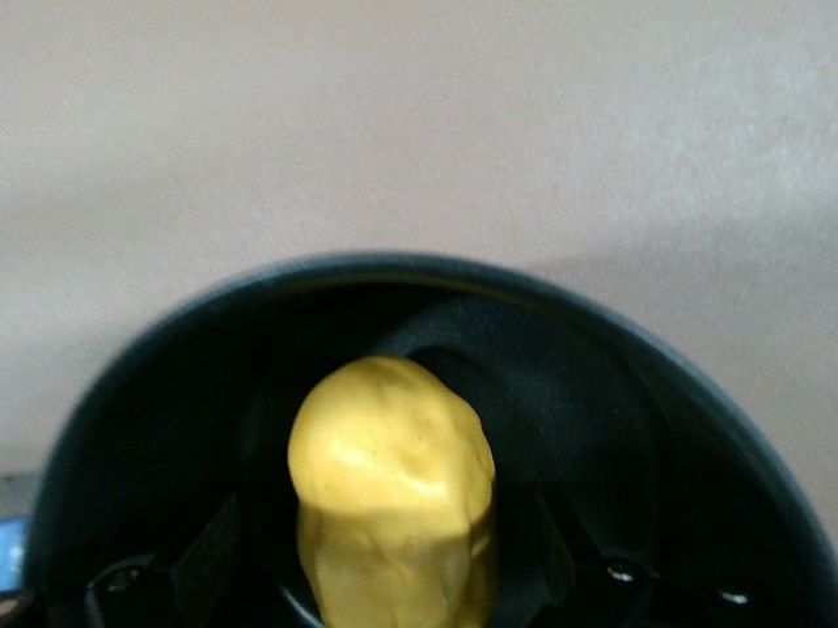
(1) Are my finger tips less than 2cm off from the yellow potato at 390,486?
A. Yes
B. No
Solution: B
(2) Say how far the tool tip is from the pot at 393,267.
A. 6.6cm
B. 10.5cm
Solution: B
